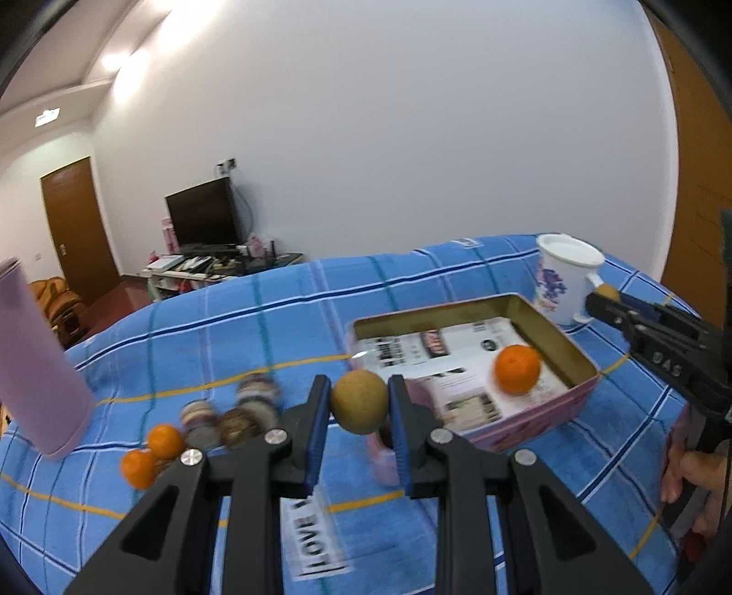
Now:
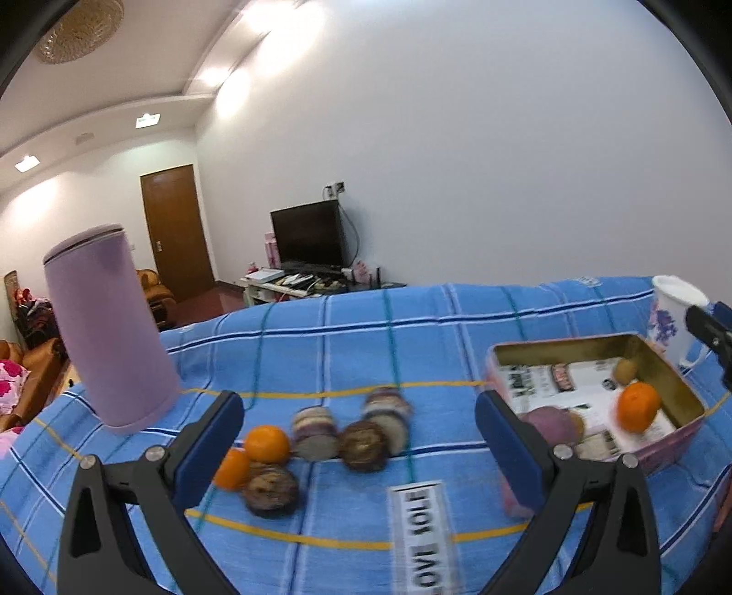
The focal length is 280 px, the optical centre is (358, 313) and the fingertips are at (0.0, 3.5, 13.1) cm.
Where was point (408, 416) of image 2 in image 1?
[276, 399]
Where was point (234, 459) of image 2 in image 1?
[142, 460]
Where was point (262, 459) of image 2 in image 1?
[163, 456]
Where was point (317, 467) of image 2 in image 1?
[209, 456]
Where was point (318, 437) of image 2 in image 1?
[202, 429]
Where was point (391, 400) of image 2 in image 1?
[257, 386]
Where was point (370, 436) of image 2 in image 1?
[240, 422]
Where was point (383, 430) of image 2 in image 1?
[253, 415]
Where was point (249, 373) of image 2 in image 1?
[146, 376]
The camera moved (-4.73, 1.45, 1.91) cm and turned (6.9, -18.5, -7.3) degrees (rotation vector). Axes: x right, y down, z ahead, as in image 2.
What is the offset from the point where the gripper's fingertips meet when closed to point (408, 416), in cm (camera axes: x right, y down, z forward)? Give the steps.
In image 1: (276, 399)
Lens distortion: too large to triangulate
Depth ≈ 20.8 cm
Right of the camera ≈ 3.9 cm
Down from the camera ≈ 8.2 cm
From the fingertips = (right, down, depth) − fingertips = (3.9, 8.2, 20.8) − (0.0, 3.5, 13.1) = (3.9, 4.7, 7.7) cm
Is that point where the fingertips would close? no
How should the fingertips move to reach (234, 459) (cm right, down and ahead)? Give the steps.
In image 1: (142, 460)
Lens distortion: too large to triangulate
Depth ≈ 17.5 cm
Right of the camera ≈ -9.3 cm
Down from the camera ≈ 11.0 cm
From the fingertips = (right, down, depth) − fingertips = (-9.3, 11.0, 17.5) − (0.0, 3.5, 13.1) = (-9.3, 7.5, 4.4) cm
Is that point where the fingertips would close? no
